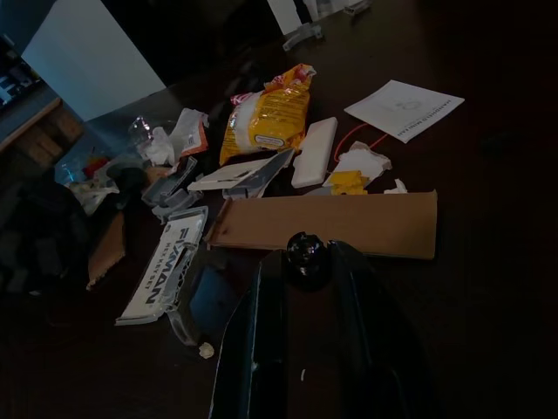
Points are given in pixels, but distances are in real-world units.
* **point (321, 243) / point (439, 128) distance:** 199 mm.
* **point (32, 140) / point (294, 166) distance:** 379 mm.
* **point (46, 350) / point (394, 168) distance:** 321 mm.
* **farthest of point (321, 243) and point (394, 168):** Point (394, 168).
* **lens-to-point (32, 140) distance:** 470 mm.
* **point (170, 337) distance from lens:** 240 mm.
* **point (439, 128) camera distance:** 264 mm.
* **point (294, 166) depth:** 318 mm.
